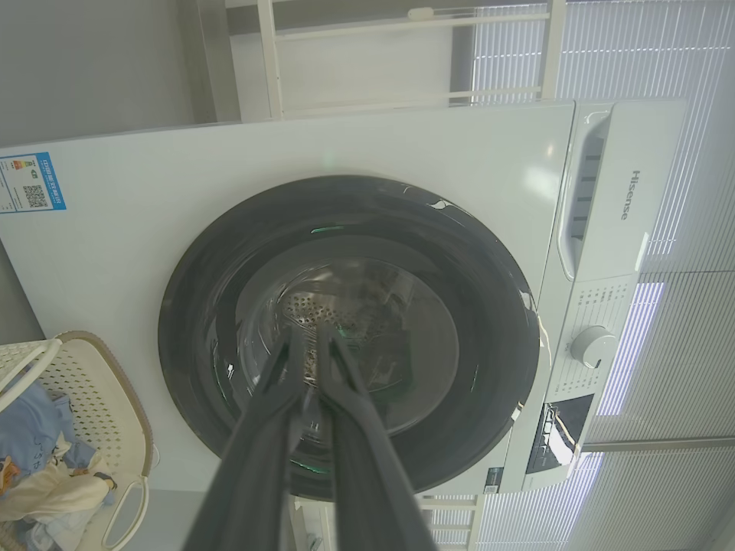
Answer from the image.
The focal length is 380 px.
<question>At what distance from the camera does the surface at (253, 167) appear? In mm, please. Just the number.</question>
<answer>409</answer>
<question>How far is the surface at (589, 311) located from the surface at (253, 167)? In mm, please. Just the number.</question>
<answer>455</answer>
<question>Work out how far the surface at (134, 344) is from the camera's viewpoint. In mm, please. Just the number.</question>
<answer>491</answer>
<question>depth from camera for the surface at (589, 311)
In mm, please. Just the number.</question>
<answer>515</answer>
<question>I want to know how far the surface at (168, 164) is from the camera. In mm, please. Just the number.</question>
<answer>402</answer>
